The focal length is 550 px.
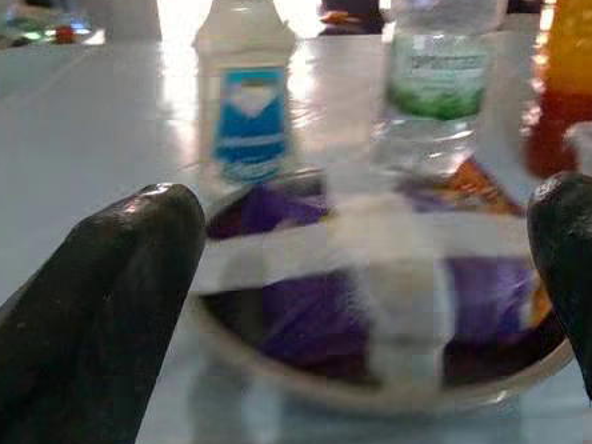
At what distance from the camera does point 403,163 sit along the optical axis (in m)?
0.319

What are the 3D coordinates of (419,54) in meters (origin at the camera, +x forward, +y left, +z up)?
(0.283, -0.066, 0.090)

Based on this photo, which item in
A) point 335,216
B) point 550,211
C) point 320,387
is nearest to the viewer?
point 550,211

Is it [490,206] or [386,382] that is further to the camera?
[490,206]

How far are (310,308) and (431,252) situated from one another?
0.050 meters

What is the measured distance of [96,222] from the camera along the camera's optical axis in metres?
0.078

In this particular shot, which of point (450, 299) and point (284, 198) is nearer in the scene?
point (450, 299)

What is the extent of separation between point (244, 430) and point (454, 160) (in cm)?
20.2

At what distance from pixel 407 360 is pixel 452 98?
0.164 m

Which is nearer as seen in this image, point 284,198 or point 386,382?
point 386,382

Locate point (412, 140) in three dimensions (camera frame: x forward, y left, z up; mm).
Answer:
(308, -68, 47)

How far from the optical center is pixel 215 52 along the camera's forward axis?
0.898ft

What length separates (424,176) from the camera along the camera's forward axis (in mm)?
275

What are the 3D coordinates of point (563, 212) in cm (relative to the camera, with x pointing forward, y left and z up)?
(8.5, -4.3, 0.1)

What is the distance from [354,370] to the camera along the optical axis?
0.185 m

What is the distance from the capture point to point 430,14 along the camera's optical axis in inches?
10.71

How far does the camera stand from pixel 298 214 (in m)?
0.233

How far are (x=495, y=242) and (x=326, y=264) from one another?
6.8cm

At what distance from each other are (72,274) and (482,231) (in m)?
0.178

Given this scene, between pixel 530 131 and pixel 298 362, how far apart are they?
0.836 feet

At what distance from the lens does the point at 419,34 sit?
279mm

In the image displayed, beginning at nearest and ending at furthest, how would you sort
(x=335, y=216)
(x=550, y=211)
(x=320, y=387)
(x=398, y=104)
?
(x=550, y=211), (x=320, y=387), (x=335, y=216), (x=398, y=104)

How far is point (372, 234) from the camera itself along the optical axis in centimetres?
21.2
